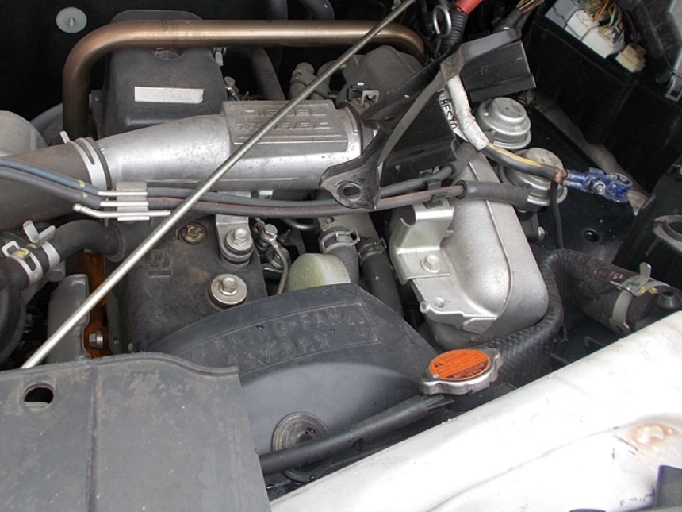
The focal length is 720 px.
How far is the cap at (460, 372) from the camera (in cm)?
57.0
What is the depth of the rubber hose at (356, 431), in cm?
53.8
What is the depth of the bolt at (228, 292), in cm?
68.2
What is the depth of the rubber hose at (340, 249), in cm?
72.5
